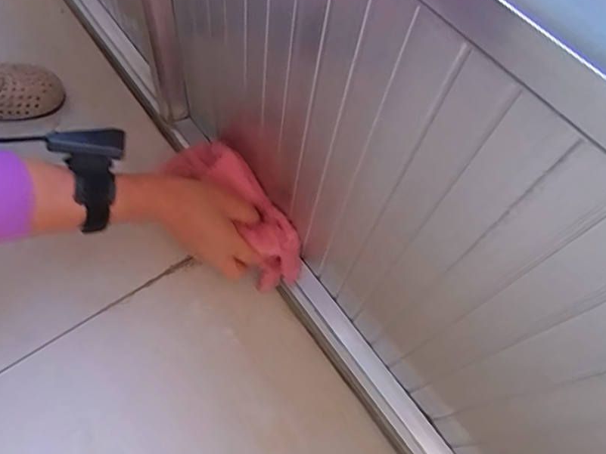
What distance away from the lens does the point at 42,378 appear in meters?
0.50

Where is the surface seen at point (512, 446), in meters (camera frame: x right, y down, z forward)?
(0.158, 0.167, 0.403)

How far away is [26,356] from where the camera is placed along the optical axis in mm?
501

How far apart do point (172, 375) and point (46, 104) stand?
407mm

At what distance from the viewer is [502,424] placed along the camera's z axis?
0.40 meters

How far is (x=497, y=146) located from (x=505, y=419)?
0.820 feet

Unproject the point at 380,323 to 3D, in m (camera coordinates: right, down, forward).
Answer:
(0.073, 0.093, 0.491)

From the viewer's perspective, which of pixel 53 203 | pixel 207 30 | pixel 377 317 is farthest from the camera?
pixel 377 317

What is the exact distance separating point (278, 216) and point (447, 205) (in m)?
0.25

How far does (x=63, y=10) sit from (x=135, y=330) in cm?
56.0

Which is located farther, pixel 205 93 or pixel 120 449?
pixel 205 93

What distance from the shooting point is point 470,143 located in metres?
0.24

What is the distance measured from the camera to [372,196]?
13.67 inches

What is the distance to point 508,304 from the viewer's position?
0.31m

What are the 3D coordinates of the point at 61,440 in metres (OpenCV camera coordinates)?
(-0.244, 0.215, 0.473)

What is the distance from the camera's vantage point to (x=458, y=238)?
11.84 inches

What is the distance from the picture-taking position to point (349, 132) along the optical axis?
325 millimetres

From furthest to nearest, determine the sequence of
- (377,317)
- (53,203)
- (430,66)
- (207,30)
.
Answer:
(377,317) > (207,30) > (53,203) > (430,66)

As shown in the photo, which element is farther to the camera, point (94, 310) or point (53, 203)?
point (94, 310)

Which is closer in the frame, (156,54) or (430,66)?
(430,66)

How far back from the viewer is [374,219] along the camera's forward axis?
36.2 cm

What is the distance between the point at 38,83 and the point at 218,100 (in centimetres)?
29.7

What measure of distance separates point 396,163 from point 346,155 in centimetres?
4.9
